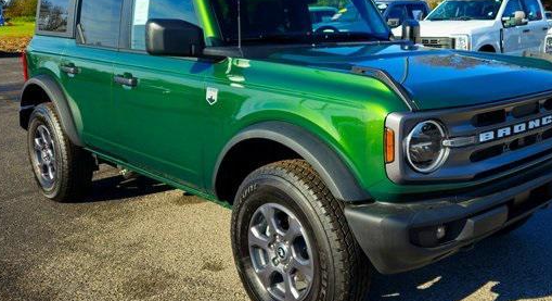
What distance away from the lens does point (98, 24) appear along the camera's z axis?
443cm

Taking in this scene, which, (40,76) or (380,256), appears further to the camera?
(40,76)

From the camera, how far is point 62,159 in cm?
480

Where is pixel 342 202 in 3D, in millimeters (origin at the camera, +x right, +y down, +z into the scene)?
(301, 237, 2648)

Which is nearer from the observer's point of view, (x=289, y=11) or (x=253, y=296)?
(x=253, y=296)

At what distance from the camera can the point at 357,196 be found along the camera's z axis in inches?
102

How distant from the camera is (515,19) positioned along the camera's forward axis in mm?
10508

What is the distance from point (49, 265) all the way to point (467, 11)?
1007 centimetres

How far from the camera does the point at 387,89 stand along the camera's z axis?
8.34 ft

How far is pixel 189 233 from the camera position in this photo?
172 inches

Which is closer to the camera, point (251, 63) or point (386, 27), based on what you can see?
point (251, 63)

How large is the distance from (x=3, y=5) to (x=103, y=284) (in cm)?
7813

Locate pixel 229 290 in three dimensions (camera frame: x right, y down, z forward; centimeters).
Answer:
(-27, 82, 347)

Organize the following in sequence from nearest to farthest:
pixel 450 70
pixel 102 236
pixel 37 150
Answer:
pixel 450 70 < pixel 102 236 < pixel 37 150

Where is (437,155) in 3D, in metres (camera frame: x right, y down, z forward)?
(0.72, 0.02, 2.59)

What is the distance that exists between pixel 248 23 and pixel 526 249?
2.38m

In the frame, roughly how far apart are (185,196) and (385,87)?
120 inches

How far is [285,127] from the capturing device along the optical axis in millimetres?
2874

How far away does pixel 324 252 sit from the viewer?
2.66 meters

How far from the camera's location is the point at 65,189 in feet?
16.2

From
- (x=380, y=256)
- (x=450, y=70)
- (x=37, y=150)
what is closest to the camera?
(x=380, y=256)

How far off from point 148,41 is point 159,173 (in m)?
1.03

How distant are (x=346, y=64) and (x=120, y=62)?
1752 millimetres
